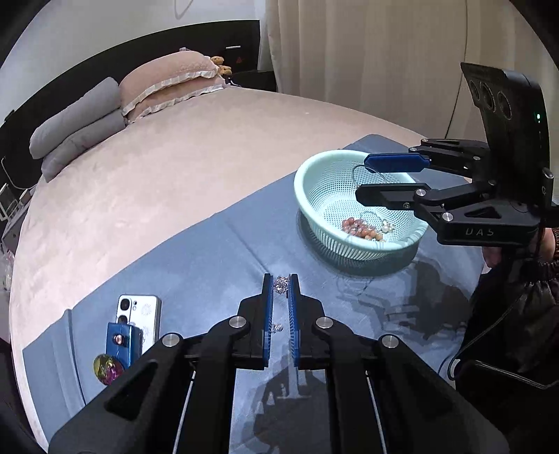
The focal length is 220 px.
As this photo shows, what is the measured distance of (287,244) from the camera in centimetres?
31.5

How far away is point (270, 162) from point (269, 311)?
41.8 cm

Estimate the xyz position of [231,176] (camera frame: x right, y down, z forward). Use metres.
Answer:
(-0.099, -0.105, 0.431)

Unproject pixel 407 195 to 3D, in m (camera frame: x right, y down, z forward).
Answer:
(0.086, -0.021, 0.125)

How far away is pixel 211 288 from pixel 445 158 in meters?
0.303

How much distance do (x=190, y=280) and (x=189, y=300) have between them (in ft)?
0.097

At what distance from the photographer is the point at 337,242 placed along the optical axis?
24.3 cm

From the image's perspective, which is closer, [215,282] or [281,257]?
[215,282]

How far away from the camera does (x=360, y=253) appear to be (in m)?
0.258

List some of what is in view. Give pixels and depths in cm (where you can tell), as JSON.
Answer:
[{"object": "blue cloth", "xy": [217, 265], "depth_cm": 29.1}, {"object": "small sparkly earring", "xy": [281, 284]}]

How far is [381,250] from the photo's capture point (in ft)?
0.738

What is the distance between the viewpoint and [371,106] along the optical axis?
1095 mm

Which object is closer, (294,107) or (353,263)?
(353,263)

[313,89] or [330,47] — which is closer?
[330,47]

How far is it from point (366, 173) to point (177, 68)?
1.272m

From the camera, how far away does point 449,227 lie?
0.299 feet

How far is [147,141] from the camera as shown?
639 millimetres

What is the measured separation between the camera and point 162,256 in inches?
11.78
